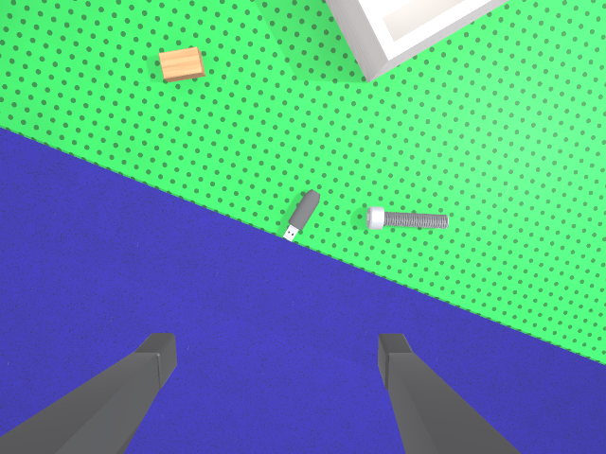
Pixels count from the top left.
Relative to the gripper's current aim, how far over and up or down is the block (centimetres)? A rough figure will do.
In the wrist camera view, aligning the jaws with the block takes a move of 8cm left and 14cm up.

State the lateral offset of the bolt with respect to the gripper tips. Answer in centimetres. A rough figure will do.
The side-to-side move that centers the gripper on the bolt is 9cm right.

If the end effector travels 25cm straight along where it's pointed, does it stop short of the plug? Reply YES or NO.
NO.

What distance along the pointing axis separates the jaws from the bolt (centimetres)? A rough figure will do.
In the gripper's forward direction, the gap from the tips to the bolt measures 17cm.

